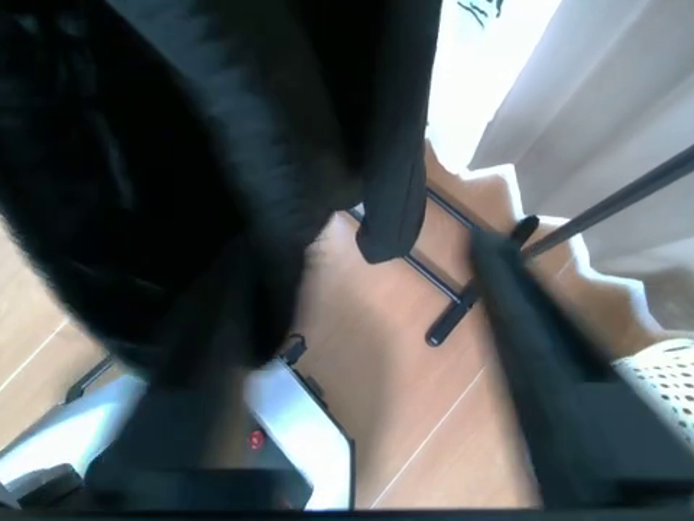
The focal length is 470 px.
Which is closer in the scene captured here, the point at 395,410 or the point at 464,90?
the point at 464,90

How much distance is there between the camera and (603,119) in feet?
2.52

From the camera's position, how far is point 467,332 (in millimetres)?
1121

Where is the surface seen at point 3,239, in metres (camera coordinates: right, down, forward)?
(-0.849, -0.052, 1.141)

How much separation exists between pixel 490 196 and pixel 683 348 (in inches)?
21.53

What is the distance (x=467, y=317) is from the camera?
44.49 inches

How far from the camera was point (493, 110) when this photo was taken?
68.5 centimetres

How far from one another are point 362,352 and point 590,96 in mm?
685

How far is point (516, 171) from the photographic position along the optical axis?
3.819ft

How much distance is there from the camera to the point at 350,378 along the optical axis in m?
1.09

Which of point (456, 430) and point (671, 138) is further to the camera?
point (456, 430)

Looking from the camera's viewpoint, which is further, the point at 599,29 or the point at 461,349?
the point at 461,349

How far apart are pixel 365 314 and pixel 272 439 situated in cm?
38.8

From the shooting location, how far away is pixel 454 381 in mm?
1093

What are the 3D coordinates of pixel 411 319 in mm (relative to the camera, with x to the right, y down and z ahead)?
(153, 138, 1124)

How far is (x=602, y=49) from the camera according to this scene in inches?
28.31

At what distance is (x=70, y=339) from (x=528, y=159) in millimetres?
1145

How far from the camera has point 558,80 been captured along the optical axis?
800 mm

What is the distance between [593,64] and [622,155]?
15.5 centimetres

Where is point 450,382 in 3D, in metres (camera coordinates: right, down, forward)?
(0.238, 0.281, 1.092)

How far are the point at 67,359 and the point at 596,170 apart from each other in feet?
3.92
